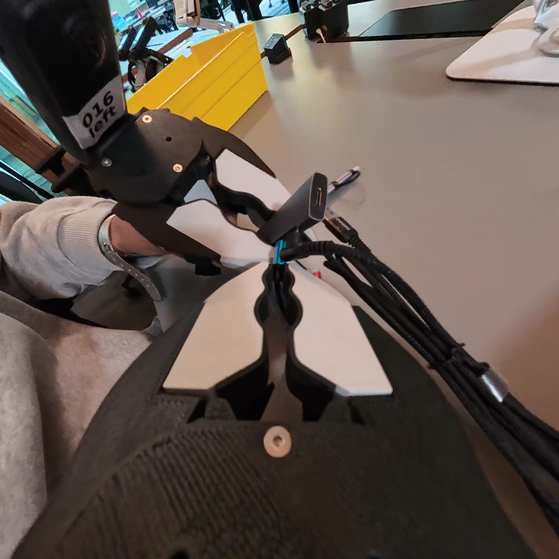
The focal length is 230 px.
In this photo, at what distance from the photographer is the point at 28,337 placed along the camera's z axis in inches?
8.59

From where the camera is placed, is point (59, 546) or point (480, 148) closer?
point (59, 546)

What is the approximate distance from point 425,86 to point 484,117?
4.41 inches

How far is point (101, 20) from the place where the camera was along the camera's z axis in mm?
95

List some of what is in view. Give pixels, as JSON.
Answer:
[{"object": "blue plug", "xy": [277, 258]}]

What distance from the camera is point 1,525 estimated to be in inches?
5.39

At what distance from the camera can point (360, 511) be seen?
4.1 centimetres

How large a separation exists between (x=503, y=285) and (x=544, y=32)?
361mm

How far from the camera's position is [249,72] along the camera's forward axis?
18.34 inches

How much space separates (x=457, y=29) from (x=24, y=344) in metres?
0.69

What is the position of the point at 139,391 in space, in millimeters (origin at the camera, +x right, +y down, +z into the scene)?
(-38, 30, 63)

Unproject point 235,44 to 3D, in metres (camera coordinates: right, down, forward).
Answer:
(-0.079, -0.420, 0.420)

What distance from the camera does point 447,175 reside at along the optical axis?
0.23m

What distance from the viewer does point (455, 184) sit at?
224 mm

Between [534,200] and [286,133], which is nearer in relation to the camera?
[534,200]

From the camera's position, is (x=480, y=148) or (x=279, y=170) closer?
(x=480, y=148)

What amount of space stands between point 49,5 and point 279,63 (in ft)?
2.21

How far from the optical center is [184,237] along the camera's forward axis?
0.15 metres
